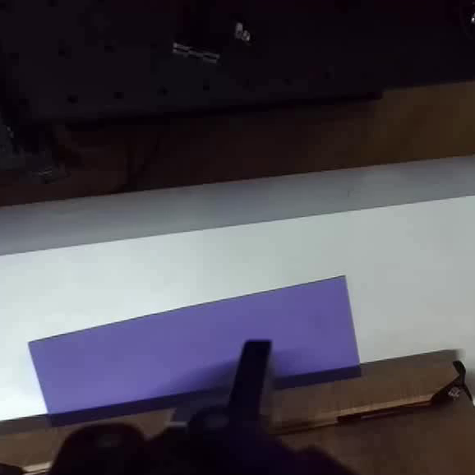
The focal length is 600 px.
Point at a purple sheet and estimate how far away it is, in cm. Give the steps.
Location: (162, 354)
Edges: (39, 380), (352, 320)
Size in the image = √((352 − 39)² + (380 − 320)²) = 319 px
Physical size ≈ 25.4 cm
Distance from the camera = focal length × physical size / size in the image = 600 × 25.4 / 319 = 47.8 cm
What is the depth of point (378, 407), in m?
0.493
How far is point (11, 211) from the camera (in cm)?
44.8
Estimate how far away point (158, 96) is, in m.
0.429
